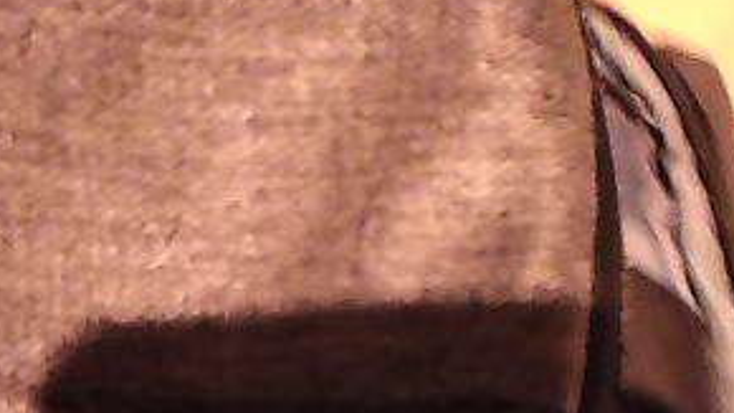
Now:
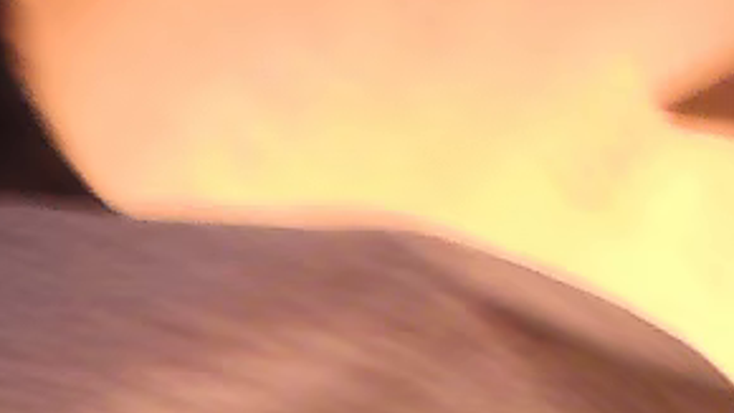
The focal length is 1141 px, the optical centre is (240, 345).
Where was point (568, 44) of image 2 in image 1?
out of view
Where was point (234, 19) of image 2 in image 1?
out of view
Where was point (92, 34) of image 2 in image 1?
out of view
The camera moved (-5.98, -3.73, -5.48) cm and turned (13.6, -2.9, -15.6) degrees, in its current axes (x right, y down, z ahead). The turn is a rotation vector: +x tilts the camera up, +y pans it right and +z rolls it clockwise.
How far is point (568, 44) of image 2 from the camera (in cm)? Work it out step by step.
Same point in image 1: out of view, so can't triangulate
Depth ≈ 50.8 cm
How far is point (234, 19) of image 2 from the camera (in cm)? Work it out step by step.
Same point in image 1: out of view, so can't triangulate
Depth ≈ 56.2 cm
